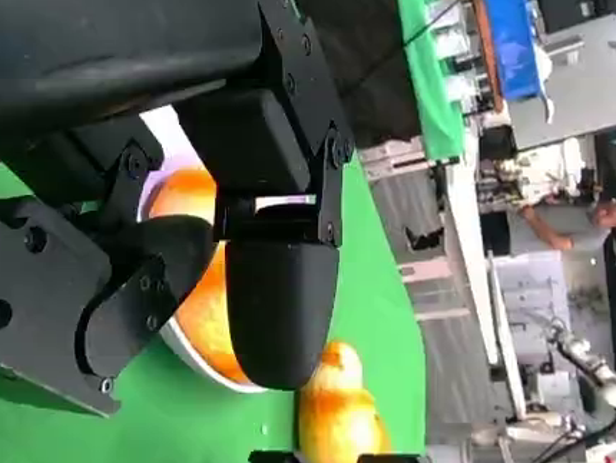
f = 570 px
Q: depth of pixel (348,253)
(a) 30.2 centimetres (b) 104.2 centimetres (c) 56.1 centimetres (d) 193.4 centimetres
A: c
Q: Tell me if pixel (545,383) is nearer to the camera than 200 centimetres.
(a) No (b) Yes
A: a
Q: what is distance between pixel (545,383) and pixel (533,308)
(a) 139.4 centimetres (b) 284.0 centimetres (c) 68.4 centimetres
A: c
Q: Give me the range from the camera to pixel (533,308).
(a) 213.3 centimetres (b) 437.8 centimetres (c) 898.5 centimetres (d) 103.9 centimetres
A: b
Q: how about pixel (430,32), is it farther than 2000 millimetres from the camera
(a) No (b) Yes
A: a
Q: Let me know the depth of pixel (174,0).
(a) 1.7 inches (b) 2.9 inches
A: b
